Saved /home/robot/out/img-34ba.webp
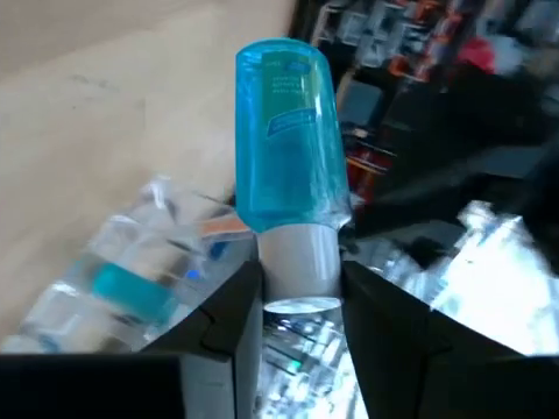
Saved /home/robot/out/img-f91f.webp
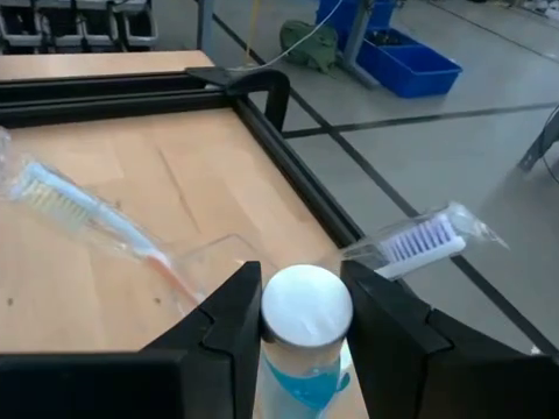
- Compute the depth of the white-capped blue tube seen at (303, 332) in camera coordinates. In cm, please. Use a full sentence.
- The distance from the camera to the white-capped blue tube seen at (303, 332) is 8.7 cm.
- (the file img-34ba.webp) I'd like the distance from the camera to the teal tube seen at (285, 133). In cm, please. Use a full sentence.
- The camera depth at the teal tube seen at (285, 133) is 11.0 cm.
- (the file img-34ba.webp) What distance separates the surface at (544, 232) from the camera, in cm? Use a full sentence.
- The surface at (544, 232) appears at a camera distance of 21.1 cm.
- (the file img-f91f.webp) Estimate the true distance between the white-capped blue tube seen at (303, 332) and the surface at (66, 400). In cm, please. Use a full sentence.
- The white-capped blue tube seen at (303, 332) and the surface at (66, 400) are 5.9 cm apart.
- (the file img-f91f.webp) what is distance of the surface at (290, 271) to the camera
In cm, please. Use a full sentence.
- Seen from the camera, the surface at (290, 271) lies at a depth of 9.7 cm.
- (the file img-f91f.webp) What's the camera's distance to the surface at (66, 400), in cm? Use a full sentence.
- The distance between the lens and the surface at (66, 400) is 3.5 cm.
